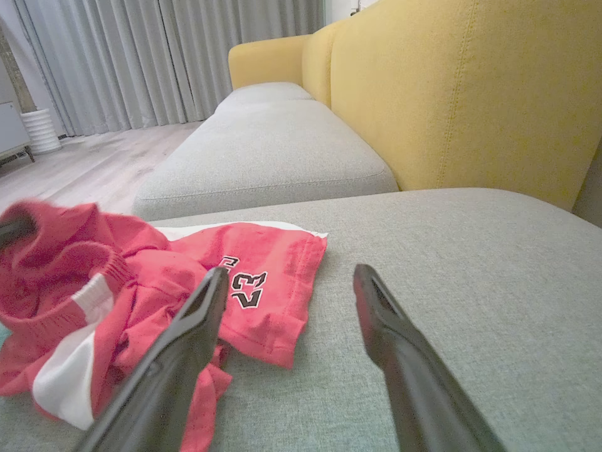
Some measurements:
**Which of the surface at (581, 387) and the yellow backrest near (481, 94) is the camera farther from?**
The yellow backrest near (481, 94)

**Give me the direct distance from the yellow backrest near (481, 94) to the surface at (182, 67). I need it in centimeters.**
Roughly 349.2 cm

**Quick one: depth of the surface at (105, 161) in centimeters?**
Roughly 227.1 cm

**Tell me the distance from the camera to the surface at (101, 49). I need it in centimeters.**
Roughly 312.6 cm

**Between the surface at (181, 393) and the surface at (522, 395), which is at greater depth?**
The surface at (522, 395)

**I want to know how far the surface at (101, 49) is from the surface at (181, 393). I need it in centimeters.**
Roughly 409.5 cm

